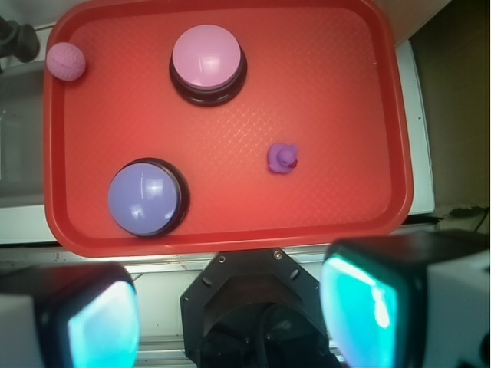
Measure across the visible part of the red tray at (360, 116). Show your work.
Physical span ≈ 40.7 cm
Edge pixels: (43, 130), (404, 117)
Span in pixels = √((404 - 43)² + (130 - 117)²) = 361 px
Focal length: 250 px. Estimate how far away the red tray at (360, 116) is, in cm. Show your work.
Distance = focal length · physical span / span in pixels = 250 · 40.7 / 361 = 28.2 cm
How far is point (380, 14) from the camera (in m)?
0.28
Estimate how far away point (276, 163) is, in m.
0.27
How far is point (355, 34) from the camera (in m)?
0.29
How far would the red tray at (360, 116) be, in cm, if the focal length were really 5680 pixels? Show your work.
Distance = focal length · physical span / span in pixels = 5680 · 40.7 / 361 = 640.4 cm
